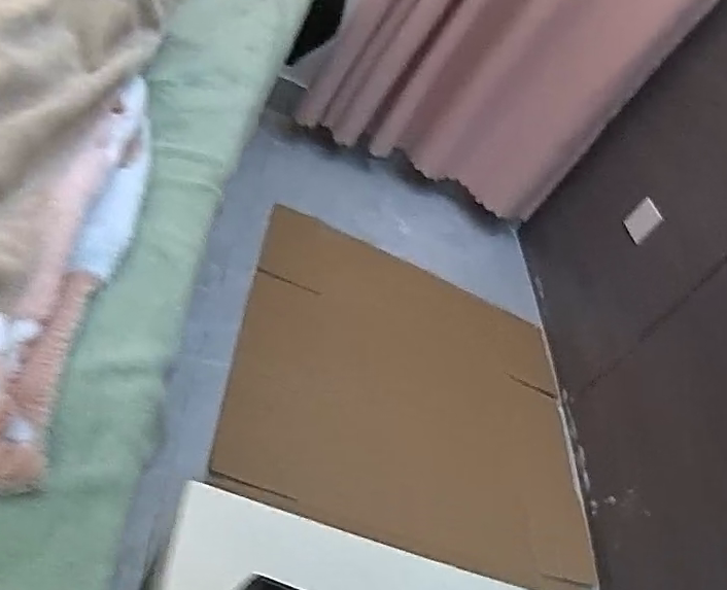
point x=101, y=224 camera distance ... 329 millimetres
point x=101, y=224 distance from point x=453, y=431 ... 841 millimetres
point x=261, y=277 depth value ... 1117 millimetres
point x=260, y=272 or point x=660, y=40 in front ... point x=260, y=272
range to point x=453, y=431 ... 1065 millimetres
